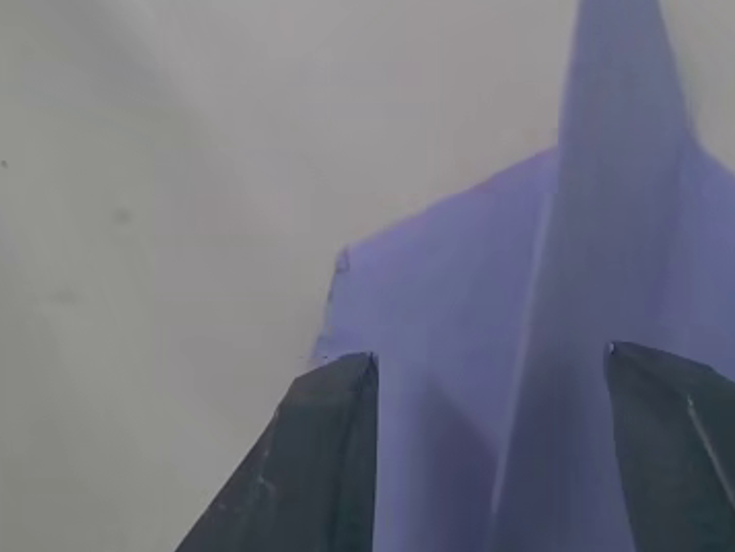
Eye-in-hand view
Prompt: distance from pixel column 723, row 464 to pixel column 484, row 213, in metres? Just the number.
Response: 0.069

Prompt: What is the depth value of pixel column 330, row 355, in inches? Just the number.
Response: 5.1

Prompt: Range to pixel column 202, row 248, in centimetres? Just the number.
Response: 14.6

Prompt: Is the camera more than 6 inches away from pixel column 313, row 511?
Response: no

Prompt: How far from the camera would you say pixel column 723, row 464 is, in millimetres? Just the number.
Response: 66

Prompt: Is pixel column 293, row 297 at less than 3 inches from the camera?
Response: no

